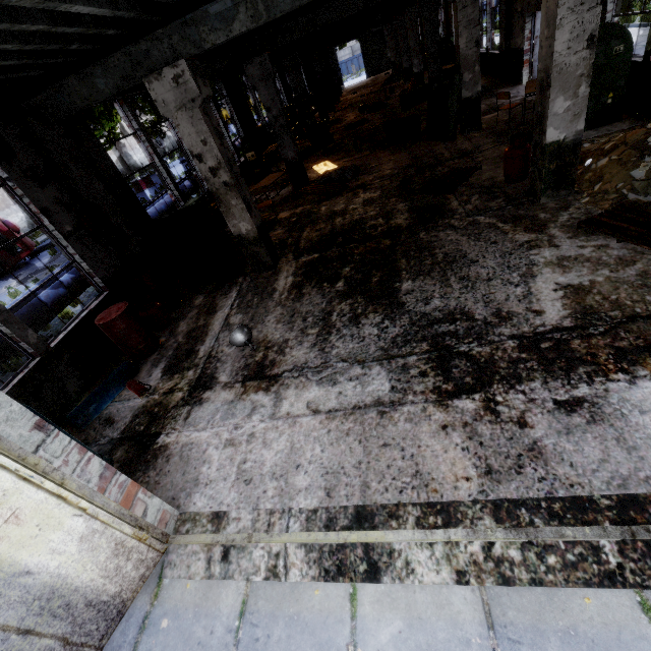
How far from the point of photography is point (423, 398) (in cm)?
376

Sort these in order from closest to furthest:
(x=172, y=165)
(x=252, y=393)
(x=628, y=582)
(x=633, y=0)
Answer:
(x=628, y=582)
(x=252, y=393)
(x=633, y=0)
(x=172, y=165)

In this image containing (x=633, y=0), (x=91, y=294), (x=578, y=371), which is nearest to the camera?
(x=578, y=371)

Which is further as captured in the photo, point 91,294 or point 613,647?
point 91,294

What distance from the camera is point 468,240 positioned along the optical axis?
593 centimetres

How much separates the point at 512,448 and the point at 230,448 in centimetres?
316

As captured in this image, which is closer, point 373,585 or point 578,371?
point 373,585

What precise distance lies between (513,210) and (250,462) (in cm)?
635

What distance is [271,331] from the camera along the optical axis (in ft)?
18.9

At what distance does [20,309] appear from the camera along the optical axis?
7.39 meters

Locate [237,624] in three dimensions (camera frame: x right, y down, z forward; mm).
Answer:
(-756, 2563, 2795)

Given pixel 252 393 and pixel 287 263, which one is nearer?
pixel 252 393

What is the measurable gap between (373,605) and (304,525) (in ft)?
2.79

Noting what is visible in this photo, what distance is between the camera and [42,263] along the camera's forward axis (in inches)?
680

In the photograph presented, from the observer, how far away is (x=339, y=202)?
9586 mm

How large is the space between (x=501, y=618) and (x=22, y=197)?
28.4 ft

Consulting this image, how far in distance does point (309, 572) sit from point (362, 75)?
189 ft

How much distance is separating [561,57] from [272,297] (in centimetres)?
595

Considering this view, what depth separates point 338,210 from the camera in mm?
9172

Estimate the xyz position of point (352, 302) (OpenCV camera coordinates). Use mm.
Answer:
(465, -395, 5621)

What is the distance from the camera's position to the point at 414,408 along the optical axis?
146 inches

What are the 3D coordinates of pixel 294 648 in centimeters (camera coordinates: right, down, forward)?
(-24, 254, 256)

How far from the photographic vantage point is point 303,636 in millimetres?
2598
